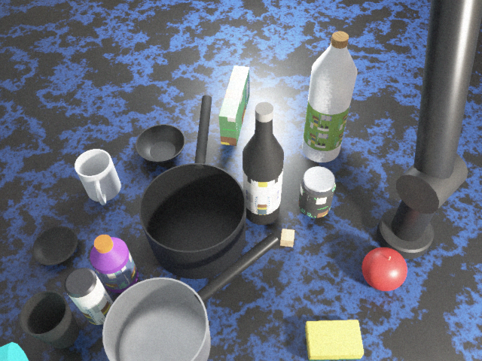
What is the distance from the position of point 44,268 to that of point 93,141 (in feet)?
1.10

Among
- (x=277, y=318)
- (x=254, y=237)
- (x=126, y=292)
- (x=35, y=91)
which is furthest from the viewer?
(x=35, y=91)

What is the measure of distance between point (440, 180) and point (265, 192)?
0.30 metres

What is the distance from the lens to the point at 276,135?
1126 millimetres

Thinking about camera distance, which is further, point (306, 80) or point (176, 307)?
point (306, 80)

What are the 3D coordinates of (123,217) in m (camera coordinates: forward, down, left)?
(0.996, 0.079, 0.249)

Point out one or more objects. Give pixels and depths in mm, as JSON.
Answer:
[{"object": "pot", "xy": [195, 213], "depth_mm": 993}, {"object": "cup", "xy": [47, 317], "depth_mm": 832}]

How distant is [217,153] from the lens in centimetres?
109.8

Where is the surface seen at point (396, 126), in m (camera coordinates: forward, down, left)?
(1.135, -0.131, -0.377)

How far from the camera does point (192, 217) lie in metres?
0.99

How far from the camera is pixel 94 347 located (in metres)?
0.83

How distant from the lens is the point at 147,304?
867 millimetres

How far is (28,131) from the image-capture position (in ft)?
3.78

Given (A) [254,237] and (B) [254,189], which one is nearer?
(B) [254,189]

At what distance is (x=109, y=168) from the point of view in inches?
38.14

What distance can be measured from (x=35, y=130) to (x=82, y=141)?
0.428 ft

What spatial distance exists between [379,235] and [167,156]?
50.2 cm

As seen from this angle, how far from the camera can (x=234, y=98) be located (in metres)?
1.07
